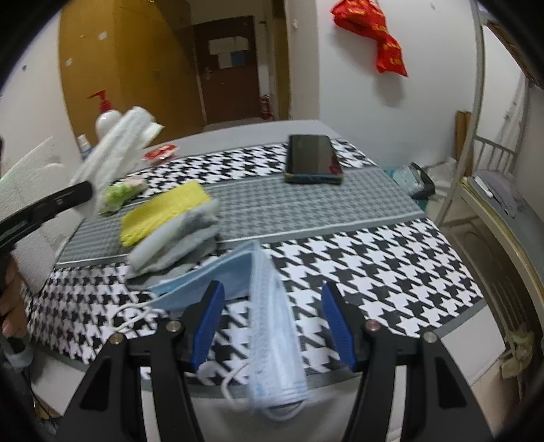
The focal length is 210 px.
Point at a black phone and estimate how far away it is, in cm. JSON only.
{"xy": [312, 162], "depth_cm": 27.4}
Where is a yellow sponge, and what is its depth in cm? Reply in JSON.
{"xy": [148, 217], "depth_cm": 20.3}
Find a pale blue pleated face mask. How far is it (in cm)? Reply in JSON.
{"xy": [269, 389], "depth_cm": 7.4}
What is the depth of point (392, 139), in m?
1.259
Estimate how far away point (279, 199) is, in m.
0.234
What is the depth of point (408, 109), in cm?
108.2
